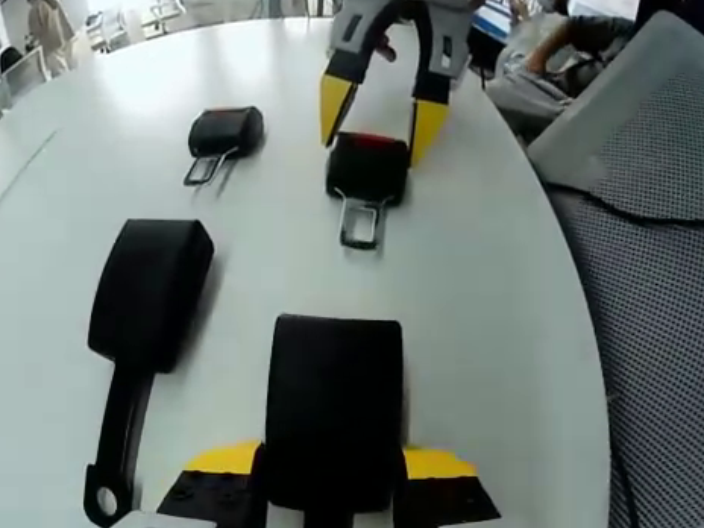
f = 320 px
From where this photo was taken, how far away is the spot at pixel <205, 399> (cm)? 12.4 centimetres
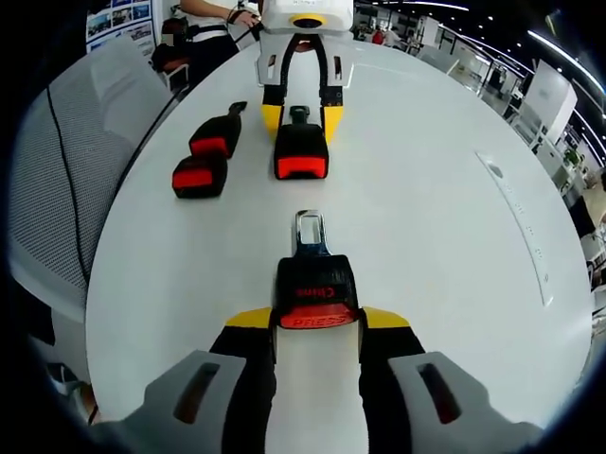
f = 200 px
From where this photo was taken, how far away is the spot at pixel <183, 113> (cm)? 29.1 centimetres
